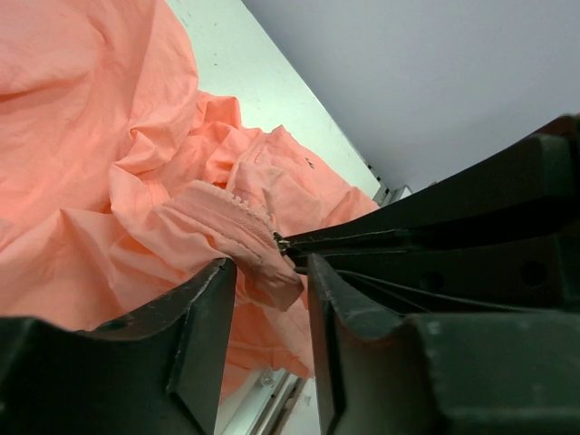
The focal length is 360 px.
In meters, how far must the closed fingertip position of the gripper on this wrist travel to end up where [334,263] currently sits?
0.03

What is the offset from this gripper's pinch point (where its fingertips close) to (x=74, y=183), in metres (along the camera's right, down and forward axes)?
(-0.146, -0.044, 0.108)

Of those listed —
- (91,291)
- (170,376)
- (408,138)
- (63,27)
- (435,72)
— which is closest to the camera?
(170,376)

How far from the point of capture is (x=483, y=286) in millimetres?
115

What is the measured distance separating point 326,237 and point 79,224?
0.16m

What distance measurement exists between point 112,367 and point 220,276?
0.228 feet

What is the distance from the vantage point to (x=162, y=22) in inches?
12.19

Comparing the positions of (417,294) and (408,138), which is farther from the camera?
(408,138)

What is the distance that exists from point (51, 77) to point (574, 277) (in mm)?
311

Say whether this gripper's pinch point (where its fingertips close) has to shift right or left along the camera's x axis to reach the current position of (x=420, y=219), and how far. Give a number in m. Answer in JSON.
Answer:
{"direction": "right", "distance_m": 0.058}

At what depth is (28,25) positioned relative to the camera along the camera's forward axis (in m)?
0.25

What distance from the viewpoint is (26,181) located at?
238 mm

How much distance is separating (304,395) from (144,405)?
1.002ft

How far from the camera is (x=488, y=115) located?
23.43 inches

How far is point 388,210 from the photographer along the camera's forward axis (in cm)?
14.6

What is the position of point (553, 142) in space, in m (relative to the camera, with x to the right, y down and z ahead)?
(0.080, -0.023, 0.104)

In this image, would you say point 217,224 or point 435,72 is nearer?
point 217,224

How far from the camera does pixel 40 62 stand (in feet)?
0.80

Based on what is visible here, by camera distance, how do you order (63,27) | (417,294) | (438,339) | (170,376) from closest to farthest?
(438,339), (170,376), (417,294), (63,27)

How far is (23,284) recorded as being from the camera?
19.7cm

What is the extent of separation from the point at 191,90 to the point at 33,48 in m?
0.11

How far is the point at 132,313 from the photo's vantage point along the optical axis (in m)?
0.09

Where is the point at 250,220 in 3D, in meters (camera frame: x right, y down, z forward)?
(-0.013, 0.000, 0.143)

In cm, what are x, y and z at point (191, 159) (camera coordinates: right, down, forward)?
(-8.8, -6.0, 34.3)

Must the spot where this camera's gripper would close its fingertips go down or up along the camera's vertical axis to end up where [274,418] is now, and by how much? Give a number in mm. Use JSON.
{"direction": "down", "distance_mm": 153}
